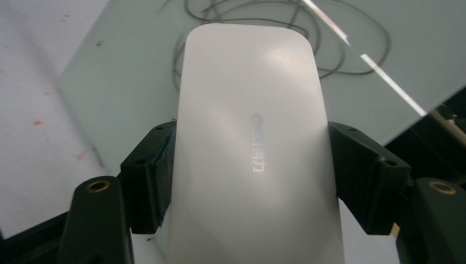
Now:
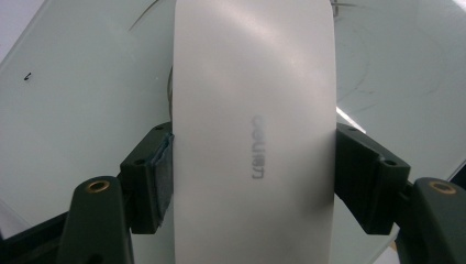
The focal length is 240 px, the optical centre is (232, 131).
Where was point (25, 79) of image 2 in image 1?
[97, 45]
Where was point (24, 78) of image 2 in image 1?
[97, 44]
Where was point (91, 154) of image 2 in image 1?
[126, 95]
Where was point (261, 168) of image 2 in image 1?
moved
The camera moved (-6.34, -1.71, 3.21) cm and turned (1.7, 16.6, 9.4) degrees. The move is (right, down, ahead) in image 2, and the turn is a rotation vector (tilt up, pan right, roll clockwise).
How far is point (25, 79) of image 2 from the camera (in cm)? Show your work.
Same point in image 1: (97, 45)
Lens distortion: small
Without the rotation = (97, 45) rotated by (-1.7, -16.6, -9.4) degrees = (-30, 67)
Shift in x = -30 - 25 = -55 px
Pixels from centre = -30 - 232 = -262 px
Depth = (focal length * move right - pixels from centre * move ahead) / shift = (240 * (-6.34) - (-262) * 3.21) / (-55) = (-1521.6 - (-841.02)) / (-55) = -680.58 / (-55) = 12.4 cm
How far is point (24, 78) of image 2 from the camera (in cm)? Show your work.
Same point in image 1: (97, 44)
Lens distortion: small
Without the rotation = (97, 44) rotated by (-1.7, -16.6, -9.4) degrees = (-30, 66)
Shift in x = -30 - 24 = -54 px
Pixels from centre = -30 - 232 = -262 px
Depth = (focal length * move right - pixels from centre * move ahead) / shift = (240 * (-6.34) - (-262) * 3.21) / (-54) = (-1521.6 - (-841.02)) / (-54) = -680.58 / (-54) = 12.6 cm
